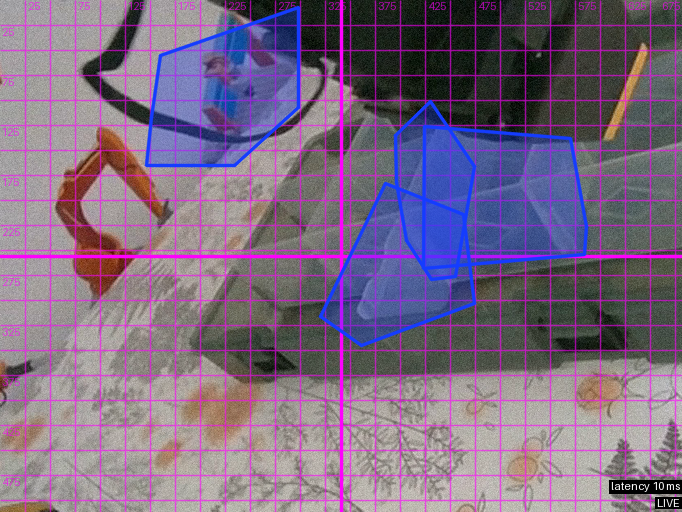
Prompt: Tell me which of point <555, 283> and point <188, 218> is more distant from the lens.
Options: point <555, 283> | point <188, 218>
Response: point <188, 218>

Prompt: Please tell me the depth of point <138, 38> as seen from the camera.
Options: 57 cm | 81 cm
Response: 81 cm

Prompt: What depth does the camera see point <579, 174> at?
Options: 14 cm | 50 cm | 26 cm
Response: 26 cm

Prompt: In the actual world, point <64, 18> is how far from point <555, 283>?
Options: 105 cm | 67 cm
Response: 67 cm

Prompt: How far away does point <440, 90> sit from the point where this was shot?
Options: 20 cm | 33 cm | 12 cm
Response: 20 cm

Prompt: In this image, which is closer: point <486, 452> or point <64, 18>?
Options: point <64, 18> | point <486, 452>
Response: point <486, 452>

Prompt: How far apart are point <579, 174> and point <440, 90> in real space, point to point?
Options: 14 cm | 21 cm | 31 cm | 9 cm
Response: 9 cm

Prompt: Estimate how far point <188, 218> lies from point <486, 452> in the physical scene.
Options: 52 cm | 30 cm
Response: 52 cm

